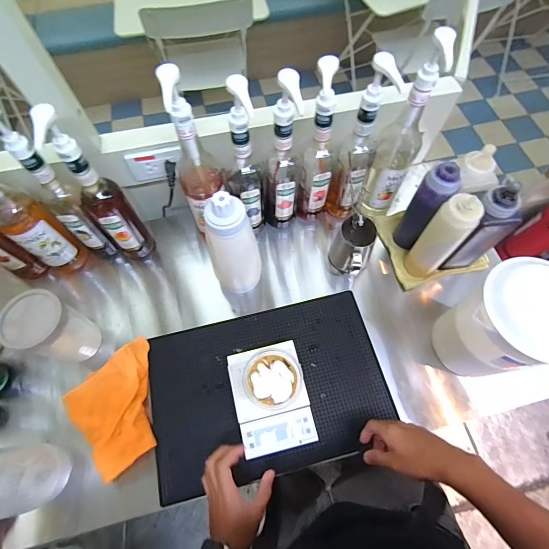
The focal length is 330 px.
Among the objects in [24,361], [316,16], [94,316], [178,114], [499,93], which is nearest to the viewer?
[178,114]

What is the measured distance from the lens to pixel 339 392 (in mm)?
654

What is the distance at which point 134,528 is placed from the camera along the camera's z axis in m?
1.20

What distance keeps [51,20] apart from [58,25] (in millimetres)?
38

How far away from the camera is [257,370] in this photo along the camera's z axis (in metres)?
0.54

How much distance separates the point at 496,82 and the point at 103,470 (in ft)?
9.18

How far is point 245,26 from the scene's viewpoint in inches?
51.87

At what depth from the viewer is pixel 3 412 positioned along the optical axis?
2.154ft

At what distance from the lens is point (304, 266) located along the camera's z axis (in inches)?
42.06

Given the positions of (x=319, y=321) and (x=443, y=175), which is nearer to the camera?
(x=443, y=175)

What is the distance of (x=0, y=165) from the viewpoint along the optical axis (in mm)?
578

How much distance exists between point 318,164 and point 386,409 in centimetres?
49.3

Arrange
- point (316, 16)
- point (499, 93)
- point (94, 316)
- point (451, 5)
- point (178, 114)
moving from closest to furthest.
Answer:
point (178, 114), point (94, 316), point (451, 5), point (316, 16), point (499, 93)

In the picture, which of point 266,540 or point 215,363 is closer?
point 266,540

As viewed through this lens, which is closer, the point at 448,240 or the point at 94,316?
the point at 448,240

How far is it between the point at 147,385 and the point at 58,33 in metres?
2.28

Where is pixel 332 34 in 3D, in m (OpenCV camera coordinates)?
(0.307, -1.266, 1.756)

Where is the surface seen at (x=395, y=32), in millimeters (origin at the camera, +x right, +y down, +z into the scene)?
(609, -1213, 1673)

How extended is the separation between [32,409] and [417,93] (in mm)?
1003

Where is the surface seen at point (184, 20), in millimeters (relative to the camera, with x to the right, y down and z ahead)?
(-342, -965, 1265)

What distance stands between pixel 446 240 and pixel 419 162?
0.35 m

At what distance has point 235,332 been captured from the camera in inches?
27.38

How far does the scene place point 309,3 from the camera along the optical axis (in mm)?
1625
